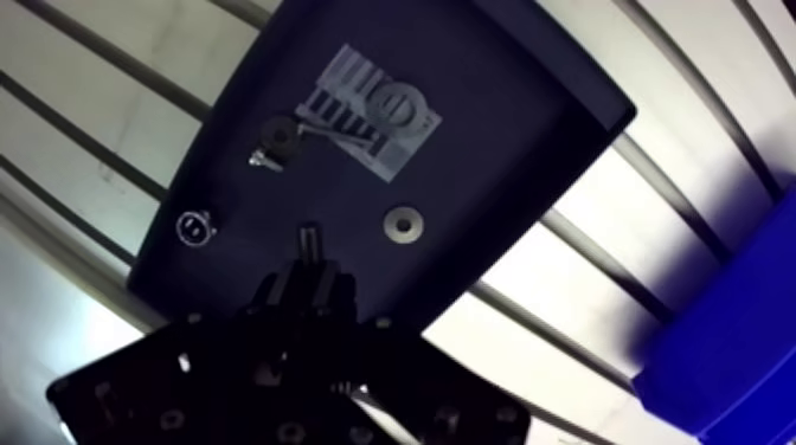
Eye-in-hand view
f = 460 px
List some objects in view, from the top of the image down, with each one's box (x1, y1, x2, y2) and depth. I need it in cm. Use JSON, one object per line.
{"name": "black tray", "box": [128, 0, 635, 329], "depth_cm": 17.8}
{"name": "small metal ring", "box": [366, 83, 429, 138], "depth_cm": 18.1}
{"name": "small metal ring", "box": [261, 116, 300, 155], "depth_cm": 18.4}
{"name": "blue plastic bin", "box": [634, 191, 796, 445], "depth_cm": 17.6}
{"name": "metal washer", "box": [384, 206, 424, 245], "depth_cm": 20.3}
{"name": "small metal ring", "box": [175, 211, 217, 249], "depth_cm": 20.0}

